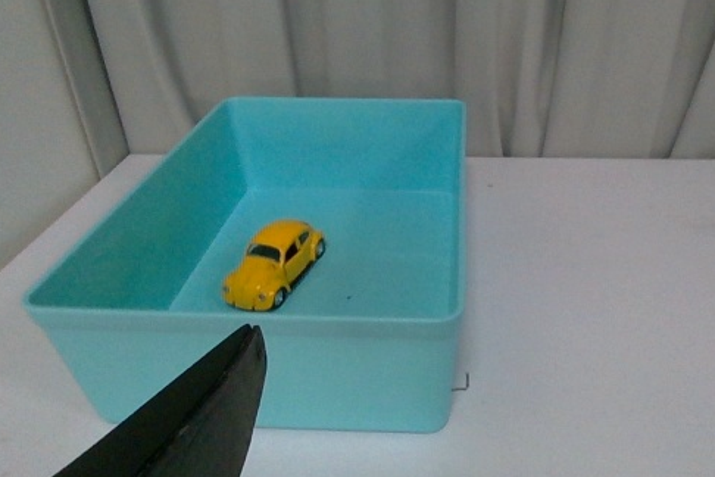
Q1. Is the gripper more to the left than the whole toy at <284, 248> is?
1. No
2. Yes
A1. 1

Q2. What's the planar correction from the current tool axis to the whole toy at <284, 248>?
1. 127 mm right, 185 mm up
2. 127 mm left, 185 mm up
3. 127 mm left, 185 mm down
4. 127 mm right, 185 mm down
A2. 3

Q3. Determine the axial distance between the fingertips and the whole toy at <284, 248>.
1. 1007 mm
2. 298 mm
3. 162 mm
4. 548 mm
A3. 2

